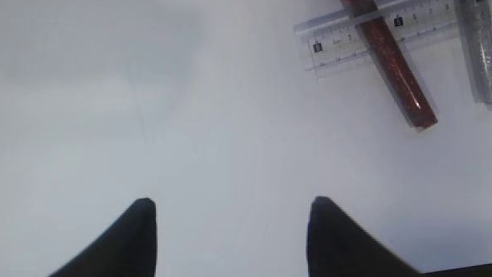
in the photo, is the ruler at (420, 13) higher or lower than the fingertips higher
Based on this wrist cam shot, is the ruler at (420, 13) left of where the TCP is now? no
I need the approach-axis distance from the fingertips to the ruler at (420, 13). 15.7 centimeters
